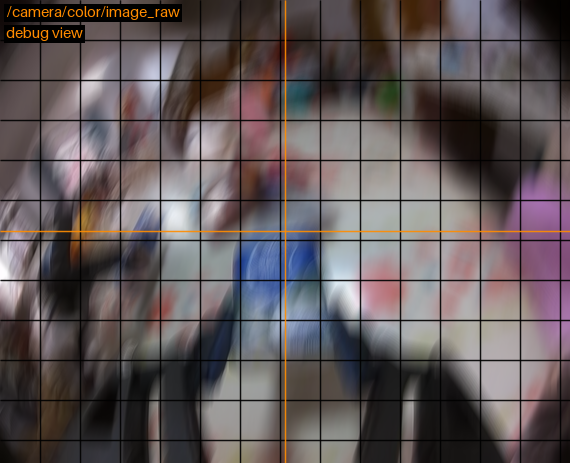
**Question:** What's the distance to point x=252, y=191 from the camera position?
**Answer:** The z-distance from the camera to point x=252, y=191 is 27.4 centimetres.

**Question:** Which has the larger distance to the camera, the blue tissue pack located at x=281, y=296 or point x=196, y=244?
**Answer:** Out of the blue tissue pack located at x=281, y=296 and point x=196, y=244, the one further from the camera is point x=196, y=244.

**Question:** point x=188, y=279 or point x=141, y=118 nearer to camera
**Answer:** When point x=188, y=279 and point x=141, y=118 are compared by distance to the camera, the closer is point x=188, y=279.

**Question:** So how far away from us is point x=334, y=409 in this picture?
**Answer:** The distance between the lens and point x=334, y=409 is 11.5 centimetres.

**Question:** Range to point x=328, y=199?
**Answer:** Point x=328, y=199 has a depth from the camera of 26.6 centimetres.

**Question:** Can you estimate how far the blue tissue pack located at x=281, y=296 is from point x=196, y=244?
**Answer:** Measured in 3D, the distance from point x=196, y=244 to the blue tissue pack located at x=281, y=296 is 22.6 centimetres.

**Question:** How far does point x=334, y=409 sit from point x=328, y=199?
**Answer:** The vector from point x=328, y=199 to point x=334, y=409 has a length of 22.8 centimetres.

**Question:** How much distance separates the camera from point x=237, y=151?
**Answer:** As far as I can tell, point x=237, y=151 is 27.6 centimetres from the camera.

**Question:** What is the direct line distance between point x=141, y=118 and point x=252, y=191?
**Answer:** Point x=252, y=191 lies at a distance from point x=141, y=118 of about 298.0 centimetres.

